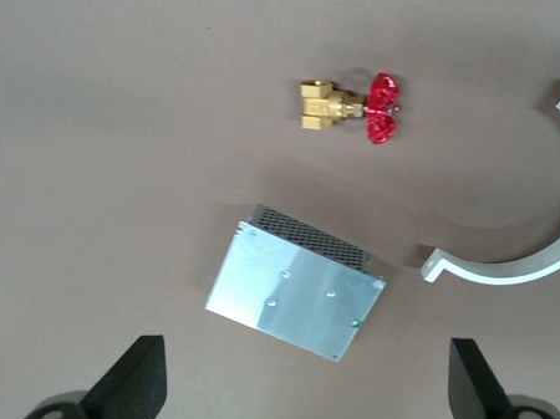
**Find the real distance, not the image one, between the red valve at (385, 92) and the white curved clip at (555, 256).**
They're about 8.0 inches apart.

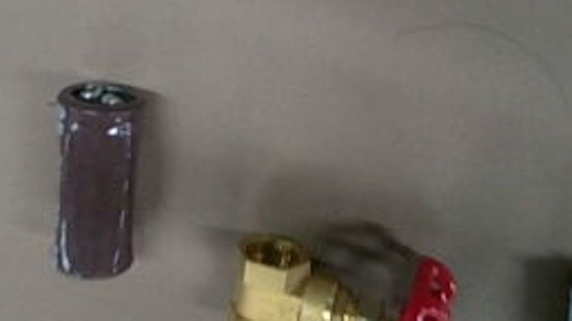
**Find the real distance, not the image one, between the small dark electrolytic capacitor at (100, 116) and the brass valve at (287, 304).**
They're about 3.6 inches apart.

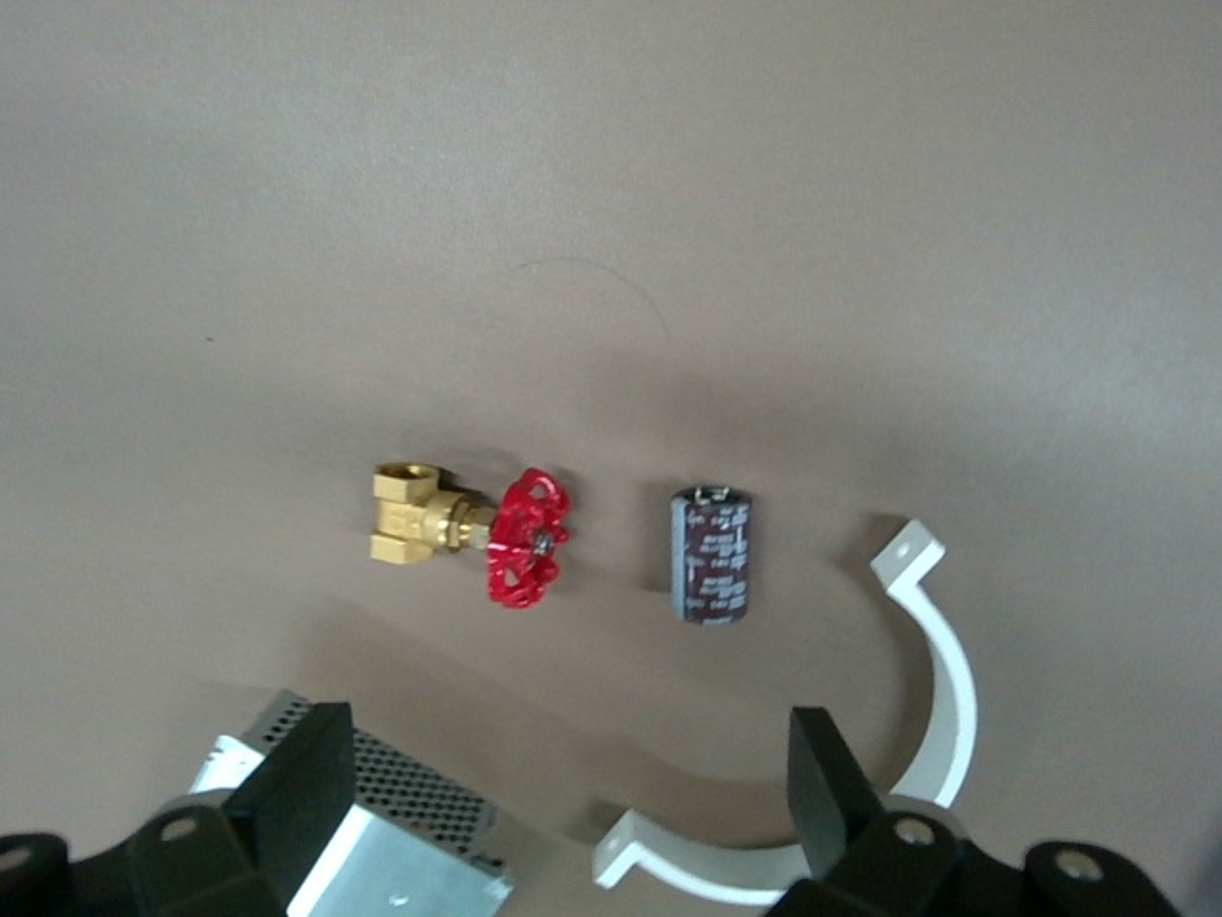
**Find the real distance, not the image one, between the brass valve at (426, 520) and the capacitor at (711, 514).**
They're about 4.1 inches apart.

